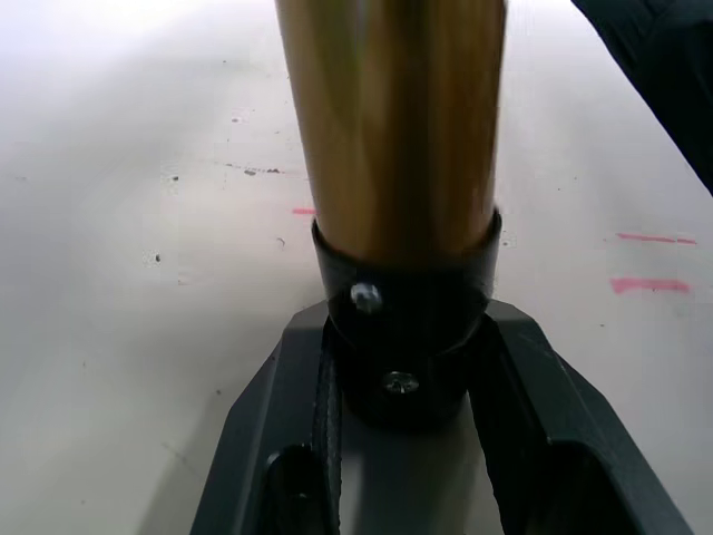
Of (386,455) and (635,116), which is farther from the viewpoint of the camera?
(635,116)

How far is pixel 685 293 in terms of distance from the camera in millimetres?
115

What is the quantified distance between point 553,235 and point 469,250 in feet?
0.263

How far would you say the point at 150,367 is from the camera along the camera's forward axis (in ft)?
0.317

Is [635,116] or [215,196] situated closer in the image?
[215,196]

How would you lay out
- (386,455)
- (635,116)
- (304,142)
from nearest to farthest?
(304,142)
(386,455)
(635,116)

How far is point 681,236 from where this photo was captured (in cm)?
13.1

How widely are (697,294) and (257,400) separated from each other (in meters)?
0.117

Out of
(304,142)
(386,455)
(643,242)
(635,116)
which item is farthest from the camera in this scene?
(635,116)

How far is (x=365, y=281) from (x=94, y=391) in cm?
6.9

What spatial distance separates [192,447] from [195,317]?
0.106 ft

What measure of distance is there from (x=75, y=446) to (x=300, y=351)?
53mm

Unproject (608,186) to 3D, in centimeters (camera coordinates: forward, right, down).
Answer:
(14.8, 8.6, -2.7)

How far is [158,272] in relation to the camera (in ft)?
0.383

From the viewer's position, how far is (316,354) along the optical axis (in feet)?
0.227

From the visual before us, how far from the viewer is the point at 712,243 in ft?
0.424

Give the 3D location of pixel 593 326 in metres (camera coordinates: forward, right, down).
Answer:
(0.107, 0.058, 0.015)

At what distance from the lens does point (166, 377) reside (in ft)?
0.311

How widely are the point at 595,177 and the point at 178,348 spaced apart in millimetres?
143

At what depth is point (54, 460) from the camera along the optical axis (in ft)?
0.272

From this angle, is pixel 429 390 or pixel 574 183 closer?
pixel 429 390

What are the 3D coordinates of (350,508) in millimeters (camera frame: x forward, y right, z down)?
(80, -1, 44)

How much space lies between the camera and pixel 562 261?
12.3cm
